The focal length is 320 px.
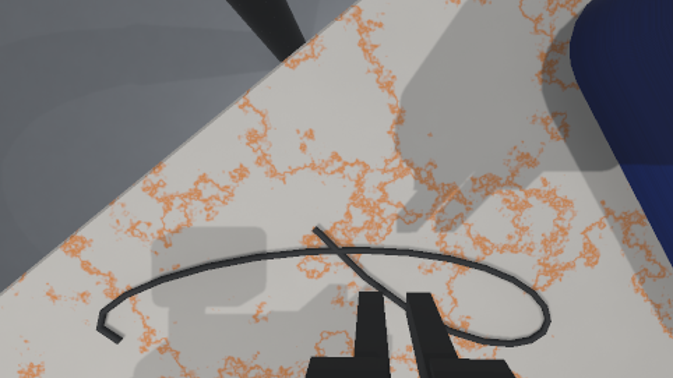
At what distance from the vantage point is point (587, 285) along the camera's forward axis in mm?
169

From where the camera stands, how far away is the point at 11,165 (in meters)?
0.999

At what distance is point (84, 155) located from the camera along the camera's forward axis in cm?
98.2

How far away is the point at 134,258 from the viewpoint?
7.24 inches

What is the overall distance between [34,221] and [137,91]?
1.522ft

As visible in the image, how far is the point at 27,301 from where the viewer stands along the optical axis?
190 millimetres

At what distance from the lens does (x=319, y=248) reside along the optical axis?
174mm

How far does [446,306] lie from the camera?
0.576ft

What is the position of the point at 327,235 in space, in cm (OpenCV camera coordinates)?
(-0.3, 2.4, 17.5)

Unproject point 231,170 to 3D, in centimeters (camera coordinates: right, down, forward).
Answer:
(-5.2, -0.9, 17.5)

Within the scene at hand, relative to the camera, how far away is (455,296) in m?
0.175

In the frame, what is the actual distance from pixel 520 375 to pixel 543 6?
203 mm

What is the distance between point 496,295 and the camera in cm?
17.3

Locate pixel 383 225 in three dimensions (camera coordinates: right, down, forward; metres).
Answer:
(0.027, 0.019, 0.173)
